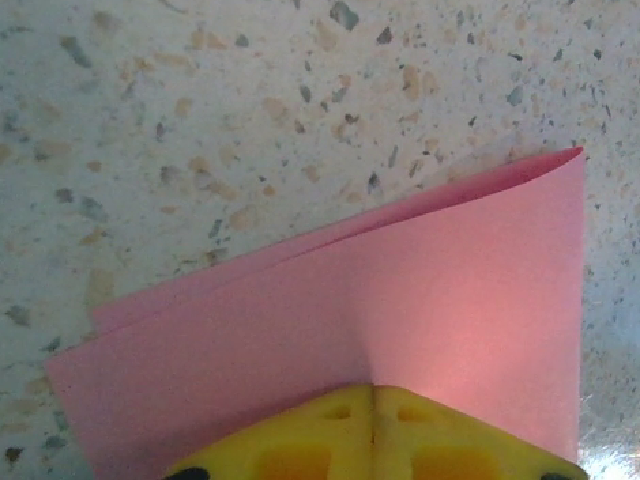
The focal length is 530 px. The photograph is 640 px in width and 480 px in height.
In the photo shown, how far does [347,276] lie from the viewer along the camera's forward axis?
0.279ft

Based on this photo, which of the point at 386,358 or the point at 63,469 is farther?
the point at 386,358

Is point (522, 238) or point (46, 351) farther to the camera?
point (522, 238)

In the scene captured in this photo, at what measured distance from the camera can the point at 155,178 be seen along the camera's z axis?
0.220 feet

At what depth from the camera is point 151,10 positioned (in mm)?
62

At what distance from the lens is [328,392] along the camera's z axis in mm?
88

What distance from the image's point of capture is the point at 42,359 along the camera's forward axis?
6.6 centimetres

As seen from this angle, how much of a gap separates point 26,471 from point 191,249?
33 mm

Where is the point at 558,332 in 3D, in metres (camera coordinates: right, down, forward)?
(0.057, 0.022, 0.122)

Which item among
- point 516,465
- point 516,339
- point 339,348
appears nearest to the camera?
point 516,465

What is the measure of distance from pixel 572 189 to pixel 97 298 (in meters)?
0.10

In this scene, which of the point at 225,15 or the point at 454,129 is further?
the point at 454,129

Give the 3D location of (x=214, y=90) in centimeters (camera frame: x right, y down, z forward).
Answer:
(-1.3, -1.9, 6.8)

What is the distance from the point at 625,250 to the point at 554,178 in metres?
0.04

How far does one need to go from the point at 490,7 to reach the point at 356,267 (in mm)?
51

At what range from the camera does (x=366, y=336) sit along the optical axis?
0.296ft

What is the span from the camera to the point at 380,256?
0.09 meters

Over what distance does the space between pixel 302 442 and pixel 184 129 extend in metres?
0.04

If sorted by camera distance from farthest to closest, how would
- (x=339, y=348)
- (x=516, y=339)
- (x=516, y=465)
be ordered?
(x=516, y=339) → (x=339, y=348) → (x=516, y=465)

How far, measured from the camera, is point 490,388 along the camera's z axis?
113 millimetres

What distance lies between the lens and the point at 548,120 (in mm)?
103

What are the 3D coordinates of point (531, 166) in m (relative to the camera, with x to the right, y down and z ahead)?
(0.043, -0.015, 0.103)
